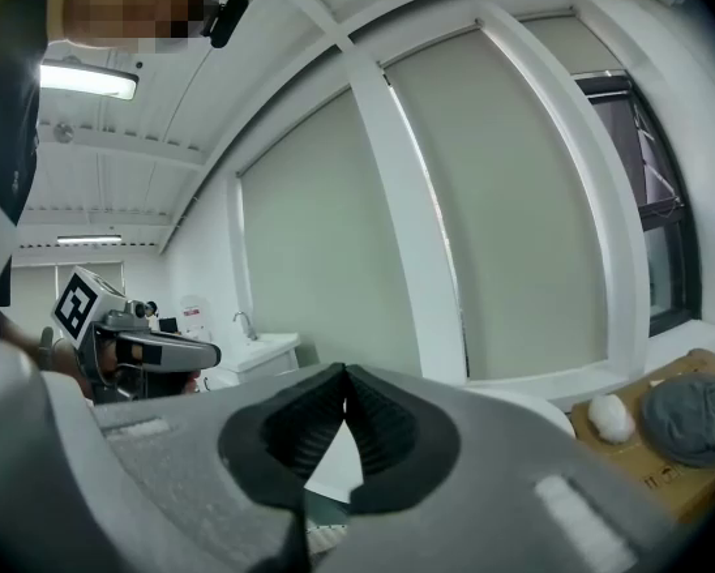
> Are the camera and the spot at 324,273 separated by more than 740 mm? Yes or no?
yes
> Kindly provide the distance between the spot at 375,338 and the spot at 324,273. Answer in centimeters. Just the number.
58.6
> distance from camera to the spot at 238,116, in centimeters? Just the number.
128.5
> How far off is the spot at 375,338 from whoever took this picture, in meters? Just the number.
1.296
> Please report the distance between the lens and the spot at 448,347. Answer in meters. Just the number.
0.922
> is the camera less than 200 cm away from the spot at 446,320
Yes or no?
yes
